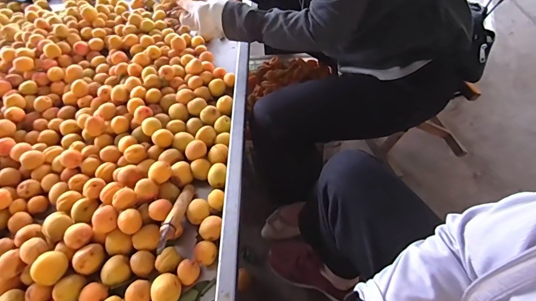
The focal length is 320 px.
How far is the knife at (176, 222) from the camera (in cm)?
54.4
